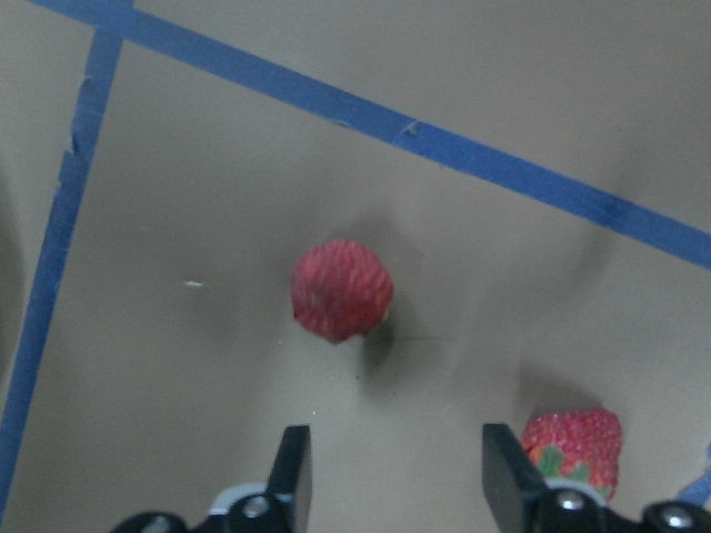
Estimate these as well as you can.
(1) Pick the nearer of the spot at [117, 516] and the spot at [452, 17].
Solution: The spot at [452, 17]
(2) Pick the nearer of the spot at [528, 213] and the spot at [187, 410].
Solution: The spot at [528, 213]
(3) Checking: how far is the spot at [191, 120] from my camera right now? I need it in cm.
Solution: Roughly 16.5 centimeters
(4) Say the depth of the spot at [188, 208]. I need it in cm.
Solution: Roughly 17.1 centimeters
(5) How far is the spot at [191, 120] from the spot at [452, 17]? I need it in cm.
Solution: Roughly 8.6 centimeters
